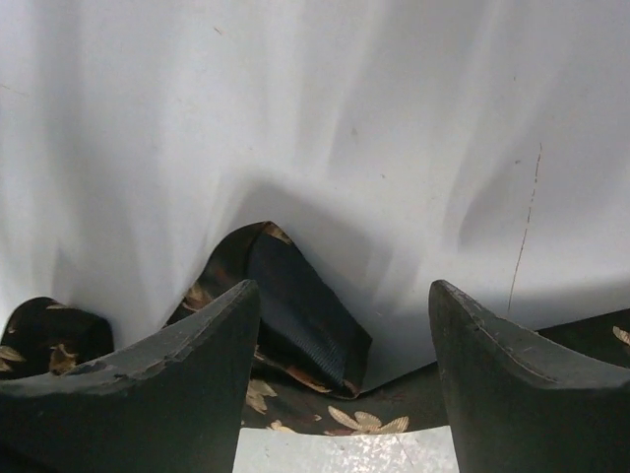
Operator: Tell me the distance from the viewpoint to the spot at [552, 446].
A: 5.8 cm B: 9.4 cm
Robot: A
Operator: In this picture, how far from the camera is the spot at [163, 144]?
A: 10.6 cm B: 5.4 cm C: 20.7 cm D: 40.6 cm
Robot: C
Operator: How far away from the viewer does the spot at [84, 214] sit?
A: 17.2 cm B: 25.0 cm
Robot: B
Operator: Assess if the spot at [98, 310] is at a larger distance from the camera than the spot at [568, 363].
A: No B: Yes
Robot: B
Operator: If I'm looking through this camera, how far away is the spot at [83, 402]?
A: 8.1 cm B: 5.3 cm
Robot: B
